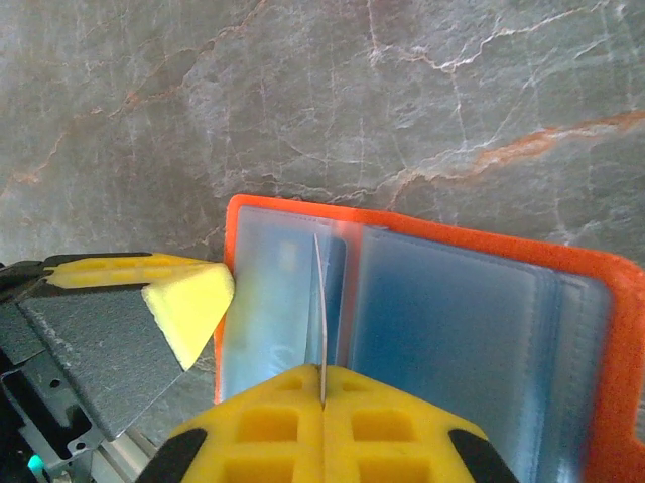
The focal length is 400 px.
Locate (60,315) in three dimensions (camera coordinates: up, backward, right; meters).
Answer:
(-0.024, -0.122, -0.083)

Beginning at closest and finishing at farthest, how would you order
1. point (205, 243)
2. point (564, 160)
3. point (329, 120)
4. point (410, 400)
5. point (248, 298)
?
point (410, 400)
point (564, 160)
point (329, 120)
point (248, 298)
point (205, 243)

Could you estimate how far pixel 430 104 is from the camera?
0.116 m

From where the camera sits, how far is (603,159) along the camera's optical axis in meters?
0.092

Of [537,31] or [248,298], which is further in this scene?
[248,298]

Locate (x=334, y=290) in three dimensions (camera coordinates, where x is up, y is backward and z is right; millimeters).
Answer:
(-18, -135, 3)

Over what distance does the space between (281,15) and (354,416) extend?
0.142 m

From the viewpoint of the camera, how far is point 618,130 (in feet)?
0.297

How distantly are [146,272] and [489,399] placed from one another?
0.122m

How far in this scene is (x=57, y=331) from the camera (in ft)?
0.403

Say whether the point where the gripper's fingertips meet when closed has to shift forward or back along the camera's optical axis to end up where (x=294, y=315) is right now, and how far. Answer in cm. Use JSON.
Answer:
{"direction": "forward", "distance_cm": 5.2}

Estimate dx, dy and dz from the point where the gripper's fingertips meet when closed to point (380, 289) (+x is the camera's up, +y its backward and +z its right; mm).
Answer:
(19, -29, 16)

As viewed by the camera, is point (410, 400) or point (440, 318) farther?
point (440, 318)

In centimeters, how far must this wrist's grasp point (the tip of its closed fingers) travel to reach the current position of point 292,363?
5.5

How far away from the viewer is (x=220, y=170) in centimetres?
17.3

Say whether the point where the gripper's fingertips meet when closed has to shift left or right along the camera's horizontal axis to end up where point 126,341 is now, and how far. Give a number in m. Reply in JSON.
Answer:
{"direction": "left", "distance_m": 0.067}

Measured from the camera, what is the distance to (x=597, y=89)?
9.2 cm

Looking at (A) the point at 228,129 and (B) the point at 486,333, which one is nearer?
(B) the point at 486,333

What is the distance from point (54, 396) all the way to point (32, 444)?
0.017 meters

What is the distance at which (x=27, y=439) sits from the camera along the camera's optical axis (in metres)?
0.130

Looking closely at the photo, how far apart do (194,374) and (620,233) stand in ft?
0.592

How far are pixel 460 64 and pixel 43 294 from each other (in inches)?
5.64

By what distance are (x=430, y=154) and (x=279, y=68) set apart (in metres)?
0.072

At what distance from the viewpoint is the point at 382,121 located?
0.413 ft

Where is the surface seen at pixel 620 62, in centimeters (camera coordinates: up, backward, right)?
(4.0, -9.0, 6.8)

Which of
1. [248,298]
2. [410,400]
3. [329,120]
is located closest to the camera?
[410,400]

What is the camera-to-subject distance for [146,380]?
0.136 m
